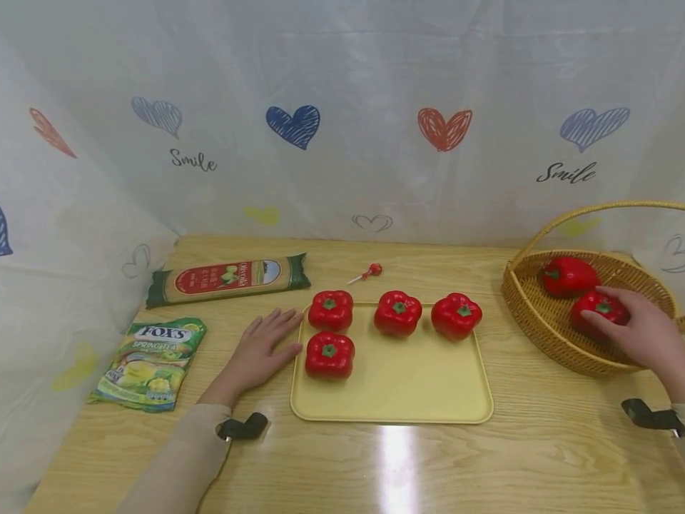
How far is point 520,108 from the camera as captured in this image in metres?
0.43

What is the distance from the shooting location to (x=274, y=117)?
18.49 inches

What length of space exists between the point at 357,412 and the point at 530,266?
42.8 centimetres

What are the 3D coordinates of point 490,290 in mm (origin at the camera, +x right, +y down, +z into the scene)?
(296, 75, 660)

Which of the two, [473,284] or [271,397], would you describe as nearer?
[271,397]

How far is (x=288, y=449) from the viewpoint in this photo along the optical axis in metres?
0.47

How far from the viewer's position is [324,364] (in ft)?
1.53

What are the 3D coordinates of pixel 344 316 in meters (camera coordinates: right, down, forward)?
(0.004, 0.103, 0.522)

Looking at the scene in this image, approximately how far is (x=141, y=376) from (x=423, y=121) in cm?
58.8

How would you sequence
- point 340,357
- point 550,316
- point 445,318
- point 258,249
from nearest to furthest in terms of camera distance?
1. point 340,357
2. point 445,318
3. point 550,316
4. point 258,249

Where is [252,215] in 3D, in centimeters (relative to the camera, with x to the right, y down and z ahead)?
(-18.6, -9.5, 68.7)

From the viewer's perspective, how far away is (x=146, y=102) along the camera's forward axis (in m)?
0.48

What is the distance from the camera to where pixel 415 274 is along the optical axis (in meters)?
0.68

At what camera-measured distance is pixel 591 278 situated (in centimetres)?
61.1

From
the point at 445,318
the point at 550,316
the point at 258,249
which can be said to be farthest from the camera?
the point at 258,249

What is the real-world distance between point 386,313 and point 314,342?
0.12 meters

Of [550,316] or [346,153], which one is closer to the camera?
[346,153]

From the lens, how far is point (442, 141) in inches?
18.79

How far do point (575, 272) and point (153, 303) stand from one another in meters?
0.77

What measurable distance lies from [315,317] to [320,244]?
253mm

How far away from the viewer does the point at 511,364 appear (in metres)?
0.55

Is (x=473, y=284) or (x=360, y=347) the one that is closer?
(x=360, y=347)

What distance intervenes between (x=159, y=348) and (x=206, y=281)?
0.15 m
